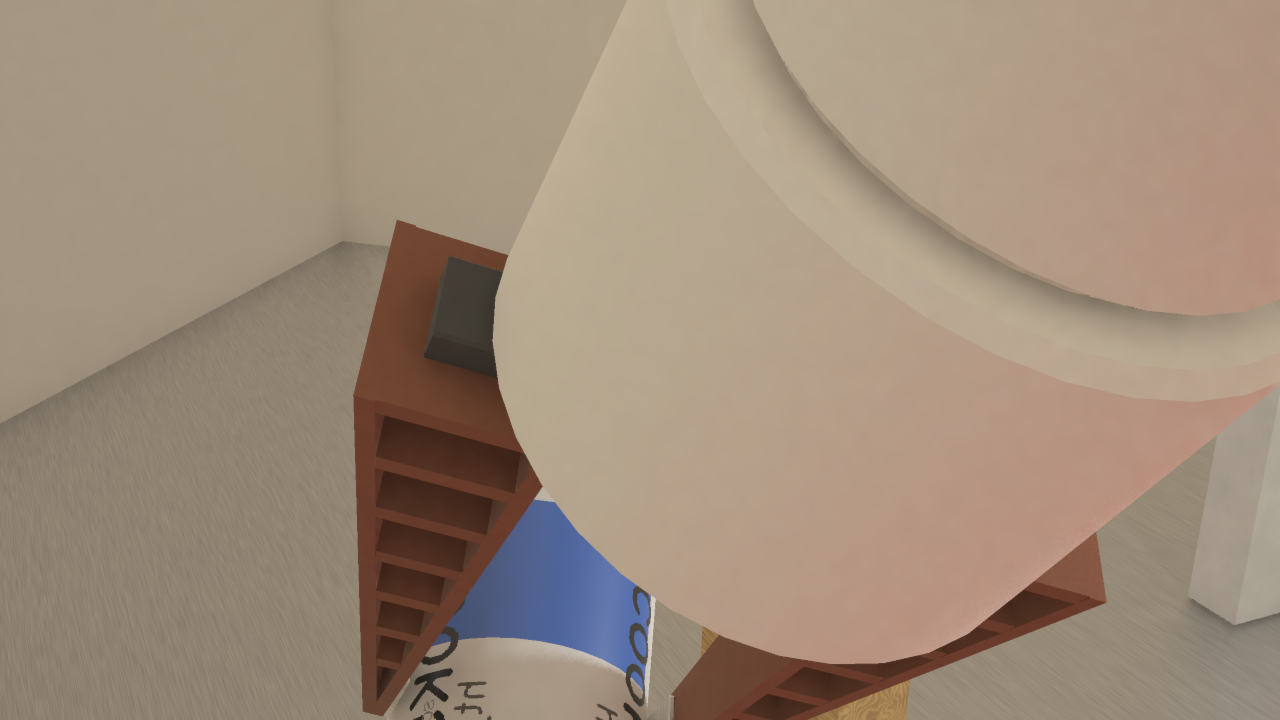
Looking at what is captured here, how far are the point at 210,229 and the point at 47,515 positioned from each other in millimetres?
1189

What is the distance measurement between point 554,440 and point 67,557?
243.9cm

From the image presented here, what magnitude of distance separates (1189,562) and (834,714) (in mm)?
1051

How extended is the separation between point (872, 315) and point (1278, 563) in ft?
7.841

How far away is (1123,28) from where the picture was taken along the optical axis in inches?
4.26

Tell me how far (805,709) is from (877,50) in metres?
0.162

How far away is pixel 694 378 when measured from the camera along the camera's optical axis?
0.146m

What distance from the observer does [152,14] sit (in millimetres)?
3227

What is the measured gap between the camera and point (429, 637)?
24.6 cm

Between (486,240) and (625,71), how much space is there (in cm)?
399.4

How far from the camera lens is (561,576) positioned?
28.5 cm

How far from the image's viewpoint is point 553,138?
12.942 ft

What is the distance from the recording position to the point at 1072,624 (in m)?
2.276

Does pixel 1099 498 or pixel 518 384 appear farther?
pixel 518 384

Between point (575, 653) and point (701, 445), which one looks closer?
point (701, 445)

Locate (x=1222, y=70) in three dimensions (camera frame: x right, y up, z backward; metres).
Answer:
(0.044, 0.022, -0.108)

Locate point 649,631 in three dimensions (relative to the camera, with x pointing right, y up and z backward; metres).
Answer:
(0.002, -0.057, -0.299)

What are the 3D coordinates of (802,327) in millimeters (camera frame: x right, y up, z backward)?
(15, 3, -134)

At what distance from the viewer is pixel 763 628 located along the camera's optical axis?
0.552 ft

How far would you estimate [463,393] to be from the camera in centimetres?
18.8

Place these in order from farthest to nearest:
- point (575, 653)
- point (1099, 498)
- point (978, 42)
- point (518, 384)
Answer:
1. point (575, 653)
2. point (518, 384)
3. point (1099, 498)
4. point (978, 42)

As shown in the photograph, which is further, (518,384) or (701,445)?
(518,384)

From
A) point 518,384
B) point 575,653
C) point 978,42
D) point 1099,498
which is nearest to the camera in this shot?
point 978,42
